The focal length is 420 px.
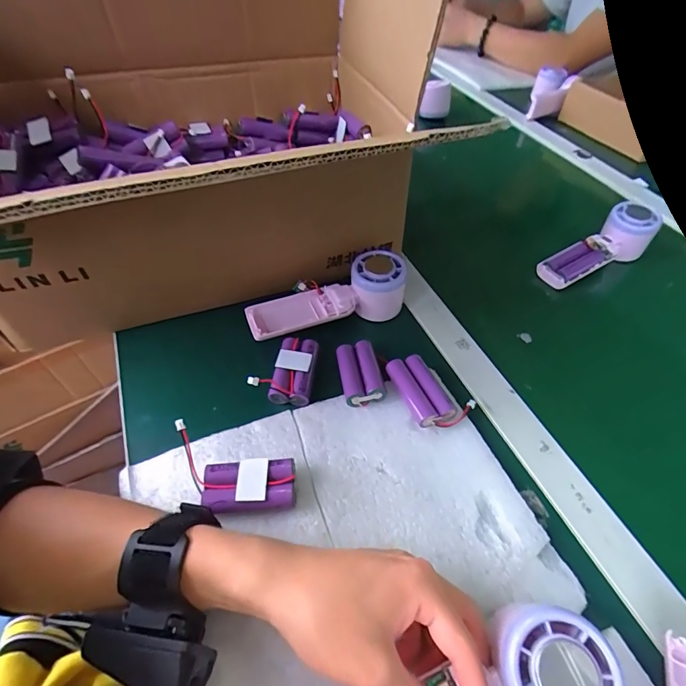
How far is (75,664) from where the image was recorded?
0.354 meters

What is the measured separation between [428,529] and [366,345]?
0.172 m

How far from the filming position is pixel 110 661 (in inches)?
9.17

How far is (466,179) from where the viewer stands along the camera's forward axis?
0.898 m

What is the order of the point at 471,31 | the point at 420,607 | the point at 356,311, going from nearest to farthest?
1. the point at 420,607
2. the point at 356,311
3. the point at 471,31

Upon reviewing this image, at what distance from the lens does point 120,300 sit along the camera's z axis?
1.265ft

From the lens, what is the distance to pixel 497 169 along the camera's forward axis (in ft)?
2.927

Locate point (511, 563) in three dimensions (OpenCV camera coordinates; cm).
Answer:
(11.7, 15.2, 28.7)

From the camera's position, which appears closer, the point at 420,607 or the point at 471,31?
the point at 420,607

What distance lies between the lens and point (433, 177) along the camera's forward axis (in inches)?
34.04

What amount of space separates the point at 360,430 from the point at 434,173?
0.682m

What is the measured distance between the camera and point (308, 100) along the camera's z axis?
2.037 ft

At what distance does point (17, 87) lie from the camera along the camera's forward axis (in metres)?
0.420

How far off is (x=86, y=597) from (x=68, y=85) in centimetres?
45.5

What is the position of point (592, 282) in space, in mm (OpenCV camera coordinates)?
(333, -81, 555)

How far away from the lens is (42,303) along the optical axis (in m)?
0.360

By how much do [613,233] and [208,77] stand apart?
1.704ft

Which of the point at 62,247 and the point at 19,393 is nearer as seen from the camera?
the point at 62,247

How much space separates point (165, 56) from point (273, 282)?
267mm

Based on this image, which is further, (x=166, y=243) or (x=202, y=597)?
(x=166, y=243)

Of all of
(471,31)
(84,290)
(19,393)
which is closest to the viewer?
(84,290)

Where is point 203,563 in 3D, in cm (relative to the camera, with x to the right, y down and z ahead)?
(-7.5, 11.9, 22.3)

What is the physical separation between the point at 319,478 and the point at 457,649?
5.61 inches
